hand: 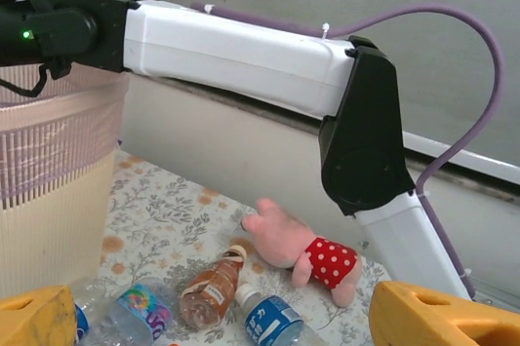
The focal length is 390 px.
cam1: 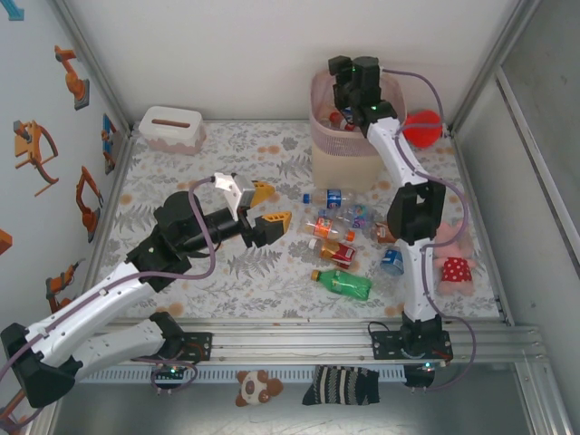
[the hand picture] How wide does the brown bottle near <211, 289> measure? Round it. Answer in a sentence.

The brown bottle near <211, 289> measures 6 centimeters across.

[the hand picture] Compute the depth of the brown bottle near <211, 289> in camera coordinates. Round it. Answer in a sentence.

The picture puts the brown bottle near <211, 289> at a depth of 48 centimeters.

